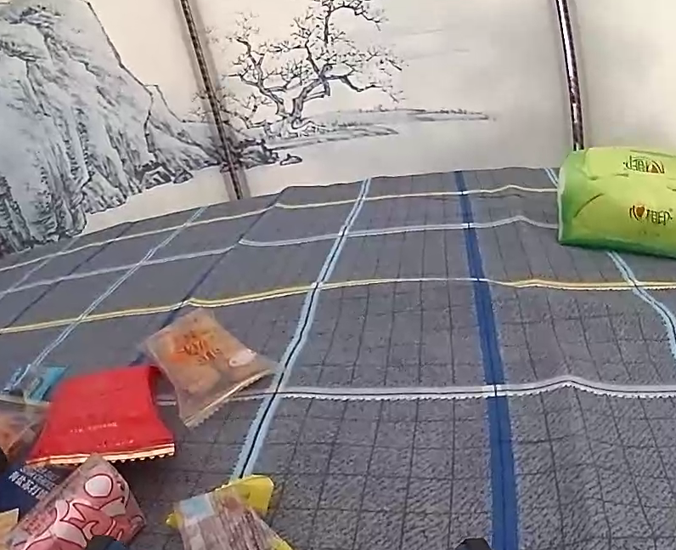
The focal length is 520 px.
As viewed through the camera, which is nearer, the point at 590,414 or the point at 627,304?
the point at 590,414

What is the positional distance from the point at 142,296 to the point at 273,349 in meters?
0.18

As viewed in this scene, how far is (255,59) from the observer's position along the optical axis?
70.0 centimetres

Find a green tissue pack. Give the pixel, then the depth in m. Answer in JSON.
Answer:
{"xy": [645, 214], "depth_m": 0.317}

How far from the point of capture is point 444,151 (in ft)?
2.30

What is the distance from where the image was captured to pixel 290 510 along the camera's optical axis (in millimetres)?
180

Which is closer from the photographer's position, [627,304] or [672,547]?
[672,547]

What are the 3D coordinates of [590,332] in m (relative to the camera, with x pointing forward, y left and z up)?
(0.255, -0.134, -0.024)

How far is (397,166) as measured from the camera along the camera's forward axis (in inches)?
28.47

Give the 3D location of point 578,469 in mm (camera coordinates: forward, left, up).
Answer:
(172, -93, -67)

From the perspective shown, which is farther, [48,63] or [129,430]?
[48,63]

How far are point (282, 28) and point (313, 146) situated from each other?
7.06 inches

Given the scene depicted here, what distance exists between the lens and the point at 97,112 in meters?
0.75

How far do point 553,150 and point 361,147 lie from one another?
263mm

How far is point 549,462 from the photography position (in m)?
0.18

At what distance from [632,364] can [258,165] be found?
0.63 m

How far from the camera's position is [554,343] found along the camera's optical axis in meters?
0.25

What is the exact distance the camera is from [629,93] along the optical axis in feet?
1.98
